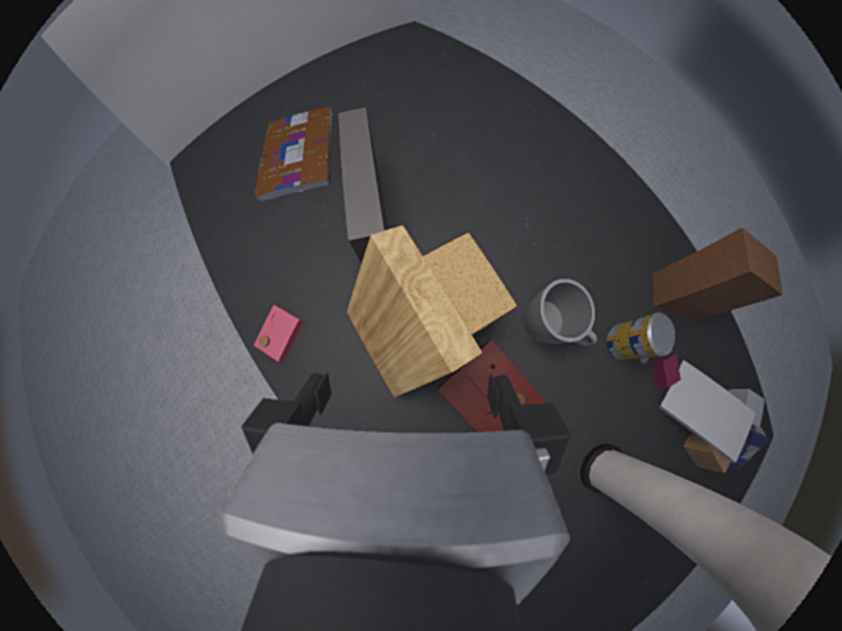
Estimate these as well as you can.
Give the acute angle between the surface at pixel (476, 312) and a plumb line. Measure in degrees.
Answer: 90
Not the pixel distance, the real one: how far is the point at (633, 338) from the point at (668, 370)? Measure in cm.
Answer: 14.8
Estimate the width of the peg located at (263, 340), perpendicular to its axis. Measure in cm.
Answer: 1.8
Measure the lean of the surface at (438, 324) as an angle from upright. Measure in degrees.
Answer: 67
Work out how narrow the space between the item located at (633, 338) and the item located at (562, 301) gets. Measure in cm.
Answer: 6.2
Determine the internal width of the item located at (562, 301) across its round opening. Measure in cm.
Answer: 7.9
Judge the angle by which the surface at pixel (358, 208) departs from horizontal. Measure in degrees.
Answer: 0
